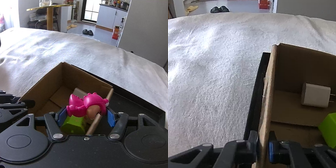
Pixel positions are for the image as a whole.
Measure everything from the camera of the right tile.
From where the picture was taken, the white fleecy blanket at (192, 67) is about 34.7 centimetres away.
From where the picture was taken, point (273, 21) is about 56.4 centimetres away.
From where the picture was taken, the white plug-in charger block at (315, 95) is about 23.3 centimetres away.
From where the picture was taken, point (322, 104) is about 23.2 centimetres away.
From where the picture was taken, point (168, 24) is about 60.6 centimetres away.
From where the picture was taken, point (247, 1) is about 235.5 centimetres away.
